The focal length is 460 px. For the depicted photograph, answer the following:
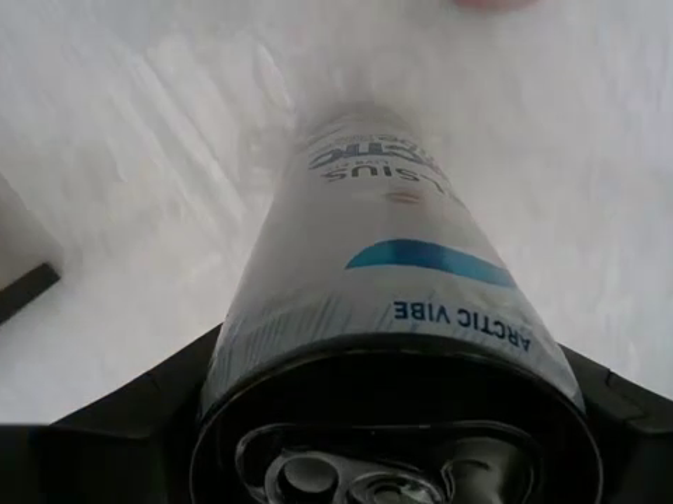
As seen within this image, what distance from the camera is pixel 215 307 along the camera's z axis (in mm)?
223

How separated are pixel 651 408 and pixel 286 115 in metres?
0.164

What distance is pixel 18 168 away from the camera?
196 millimetres

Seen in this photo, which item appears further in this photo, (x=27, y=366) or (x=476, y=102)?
(x=27, y=366)

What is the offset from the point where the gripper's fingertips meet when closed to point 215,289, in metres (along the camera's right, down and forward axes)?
(-0.063, -0.002, 0.109)

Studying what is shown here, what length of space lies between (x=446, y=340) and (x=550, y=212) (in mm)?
173

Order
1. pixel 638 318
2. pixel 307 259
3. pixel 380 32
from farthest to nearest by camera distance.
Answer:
pixel 638 318 → pixel 380 32 → pixel 307 259

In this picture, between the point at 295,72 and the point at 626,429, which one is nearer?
the point at 626,429

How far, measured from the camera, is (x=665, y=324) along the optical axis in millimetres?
231

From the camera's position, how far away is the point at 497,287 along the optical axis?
0.075 m

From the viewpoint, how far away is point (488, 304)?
69 millimetres

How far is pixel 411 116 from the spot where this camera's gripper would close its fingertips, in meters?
0.118

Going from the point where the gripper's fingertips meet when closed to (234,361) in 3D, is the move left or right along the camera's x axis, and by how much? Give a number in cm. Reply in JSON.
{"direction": "left", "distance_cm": 1.9}

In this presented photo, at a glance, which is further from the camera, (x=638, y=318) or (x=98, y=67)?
(x=638, y=318)

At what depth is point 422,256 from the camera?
0.076m

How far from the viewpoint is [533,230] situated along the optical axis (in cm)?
21.3

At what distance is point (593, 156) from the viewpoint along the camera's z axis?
202 millimetres

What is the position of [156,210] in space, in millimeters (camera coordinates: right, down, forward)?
(-83, -19, 205)

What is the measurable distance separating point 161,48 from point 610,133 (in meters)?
0.191

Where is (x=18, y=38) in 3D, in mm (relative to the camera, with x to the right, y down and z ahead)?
(-131, -88, 179)

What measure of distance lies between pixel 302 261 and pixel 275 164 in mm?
128

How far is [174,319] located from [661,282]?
0.237 meters

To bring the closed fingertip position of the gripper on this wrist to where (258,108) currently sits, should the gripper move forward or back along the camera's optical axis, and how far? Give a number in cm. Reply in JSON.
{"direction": "forward", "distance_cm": 8.1}

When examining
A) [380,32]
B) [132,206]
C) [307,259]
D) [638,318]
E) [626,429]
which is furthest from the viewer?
[638,318]

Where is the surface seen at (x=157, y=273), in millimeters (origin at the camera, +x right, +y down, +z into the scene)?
(-87, 11, 216)

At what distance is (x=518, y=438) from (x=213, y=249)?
0.566 ft

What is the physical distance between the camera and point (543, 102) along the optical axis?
194 millimetres
